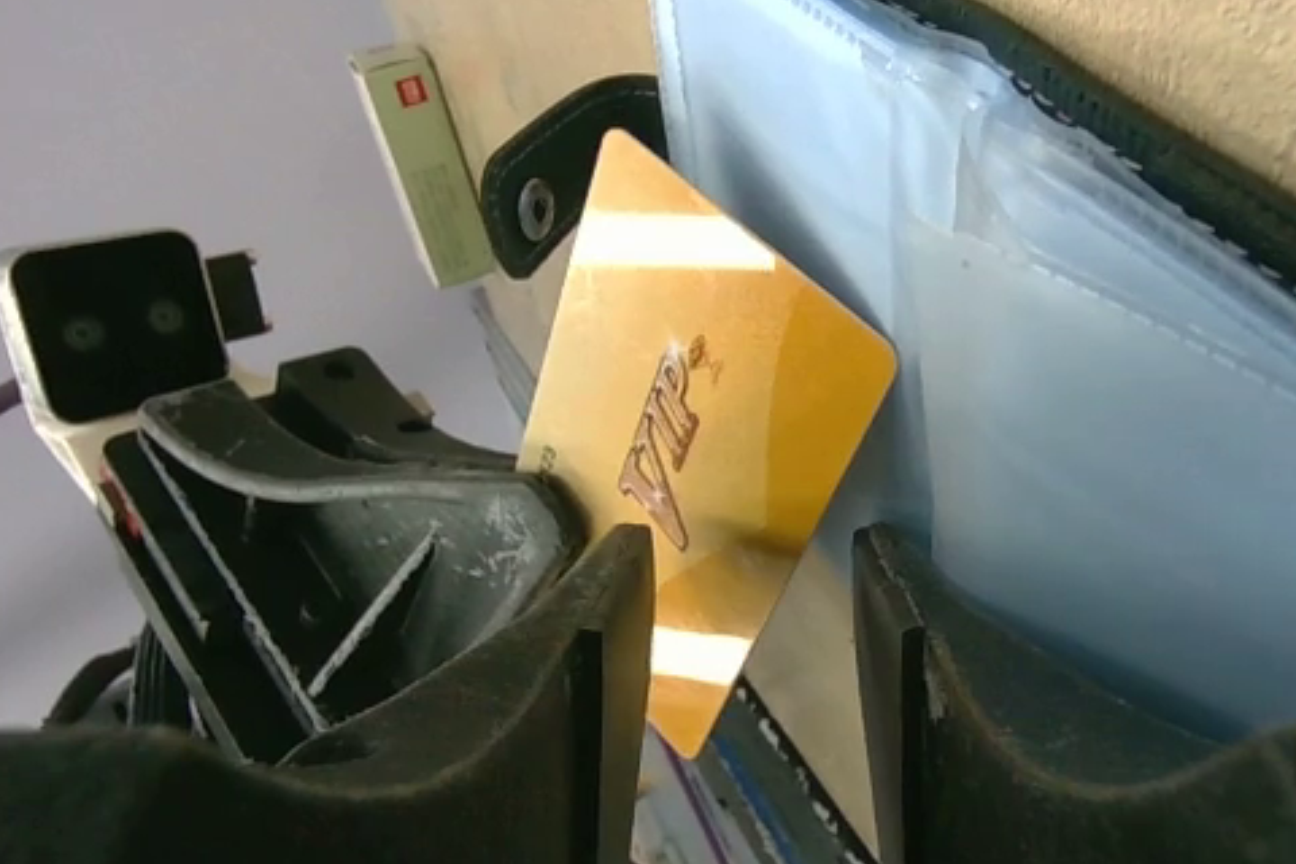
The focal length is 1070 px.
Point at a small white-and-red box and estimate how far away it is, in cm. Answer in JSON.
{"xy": [433, 160], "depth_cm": 51.6}
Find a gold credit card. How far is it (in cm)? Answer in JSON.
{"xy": [703, 403], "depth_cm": 14.6}
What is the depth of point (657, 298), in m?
0.144
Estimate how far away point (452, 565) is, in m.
0.189
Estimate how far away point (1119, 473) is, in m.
0.095
